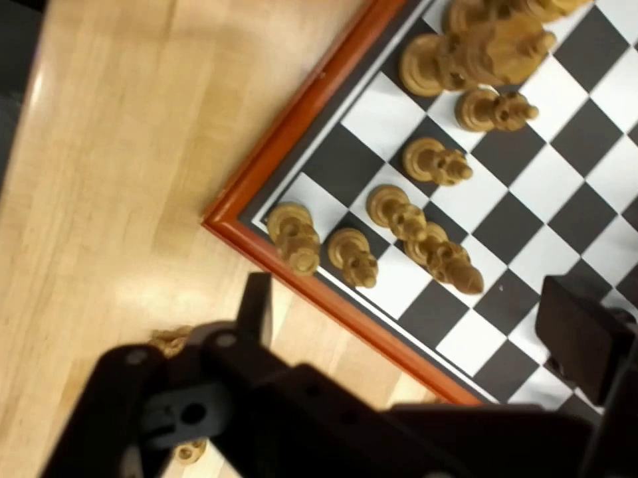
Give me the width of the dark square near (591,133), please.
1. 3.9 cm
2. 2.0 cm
1
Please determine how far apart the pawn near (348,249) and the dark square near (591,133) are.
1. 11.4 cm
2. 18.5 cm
2
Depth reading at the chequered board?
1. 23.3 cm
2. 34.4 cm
2
